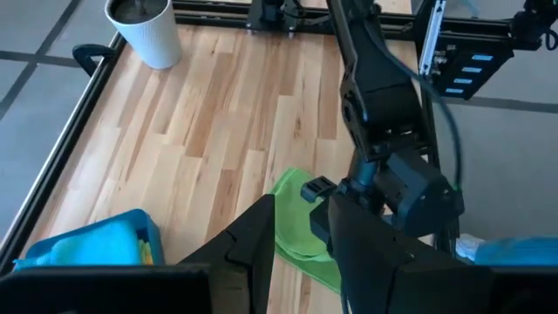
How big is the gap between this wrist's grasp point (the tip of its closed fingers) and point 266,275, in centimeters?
3.5

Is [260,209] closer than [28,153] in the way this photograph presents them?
Yes

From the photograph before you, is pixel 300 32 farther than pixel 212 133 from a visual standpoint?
Yes

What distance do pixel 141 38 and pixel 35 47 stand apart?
2.059 metres

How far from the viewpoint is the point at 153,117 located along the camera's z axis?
0.612 m

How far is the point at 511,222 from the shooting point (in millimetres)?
1354

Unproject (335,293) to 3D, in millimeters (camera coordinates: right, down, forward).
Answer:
(88, 218, 458)

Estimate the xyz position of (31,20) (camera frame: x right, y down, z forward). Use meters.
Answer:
(-1.840, -1.026, 2.065)

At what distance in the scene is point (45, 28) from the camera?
6.675ft

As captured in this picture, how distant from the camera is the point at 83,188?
0.542 m

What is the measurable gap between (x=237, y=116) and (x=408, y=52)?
17.47 inches

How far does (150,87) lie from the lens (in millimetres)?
648

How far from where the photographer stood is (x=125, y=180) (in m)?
0.549

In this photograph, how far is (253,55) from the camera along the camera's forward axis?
687 mm

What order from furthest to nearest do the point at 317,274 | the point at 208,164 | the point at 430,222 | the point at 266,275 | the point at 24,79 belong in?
the point at 24,79, the point at 208,164, the point at 317,274, the point at 430,222, the point at 266,275

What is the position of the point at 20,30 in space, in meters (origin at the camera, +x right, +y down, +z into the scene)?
(-1.883, -0.935, 2.024)

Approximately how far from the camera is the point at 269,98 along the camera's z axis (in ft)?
2.064

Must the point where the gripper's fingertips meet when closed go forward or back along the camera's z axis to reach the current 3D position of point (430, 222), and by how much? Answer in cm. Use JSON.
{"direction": "forward", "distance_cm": 16.3}

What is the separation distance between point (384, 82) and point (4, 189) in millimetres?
2030

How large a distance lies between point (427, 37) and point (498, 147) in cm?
126.0

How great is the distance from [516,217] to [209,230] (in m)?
1.552

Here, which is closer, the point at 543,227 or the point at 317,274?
the point at 317,274

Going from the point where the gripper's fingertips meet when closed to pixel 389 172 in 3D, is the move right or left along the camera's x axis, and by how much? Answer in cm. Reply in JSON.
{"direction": "right", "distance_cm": 10.2}

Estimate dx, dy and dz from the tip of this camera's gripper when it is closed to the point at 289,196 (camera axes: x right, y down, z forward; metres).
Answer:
(0.006, 0.050, 0.421)

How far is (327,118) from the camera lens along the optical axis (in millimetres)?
605

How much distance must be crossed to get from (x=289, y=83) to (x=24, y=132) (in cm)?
185.0

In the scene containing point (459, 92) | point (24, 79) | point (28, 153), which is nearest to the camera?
point (459, 92)
